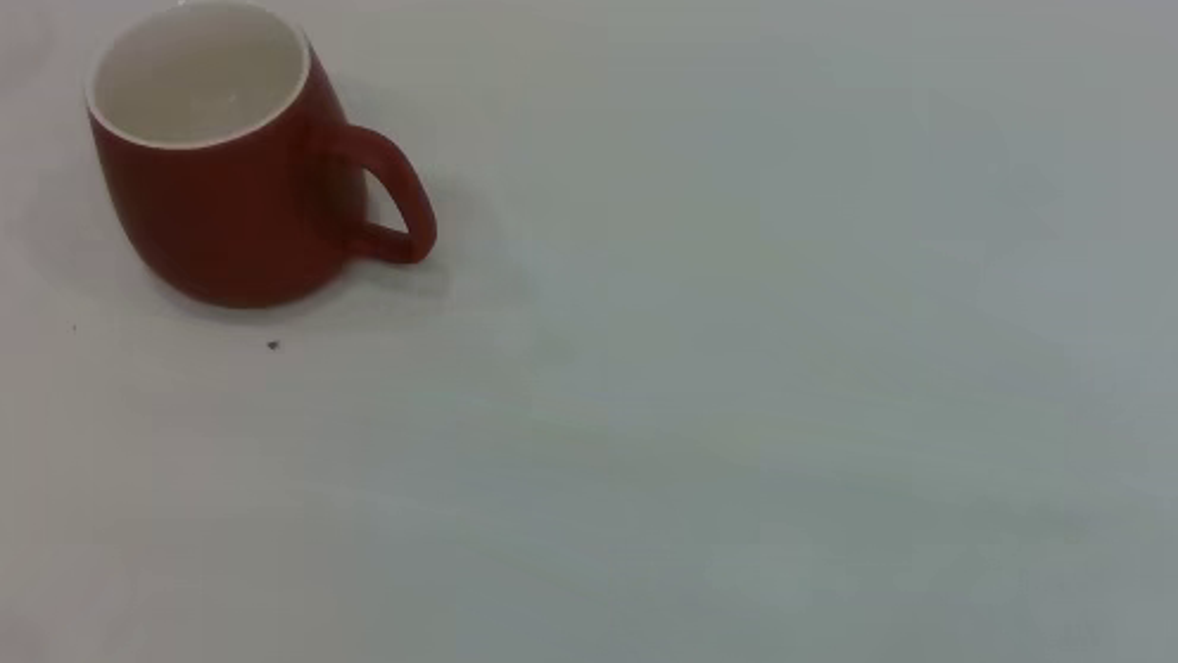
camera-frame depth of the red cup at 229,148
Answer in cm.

50.8

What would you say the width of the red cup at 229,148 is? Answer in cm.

8.8

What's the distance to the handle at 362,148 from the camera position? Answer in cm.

54.0

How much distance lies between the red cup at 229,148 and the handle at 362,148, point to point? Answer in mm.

50

